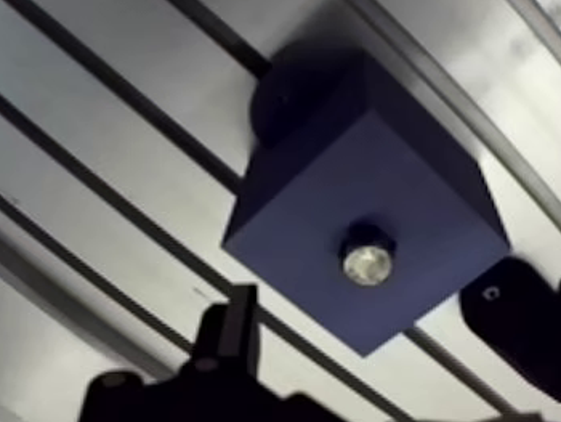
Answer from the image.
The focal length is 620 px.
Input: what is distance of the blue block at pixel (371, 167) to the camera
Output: ~7.8 inches
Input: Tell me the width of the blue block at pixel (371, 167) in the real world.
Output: ~4.3 inches
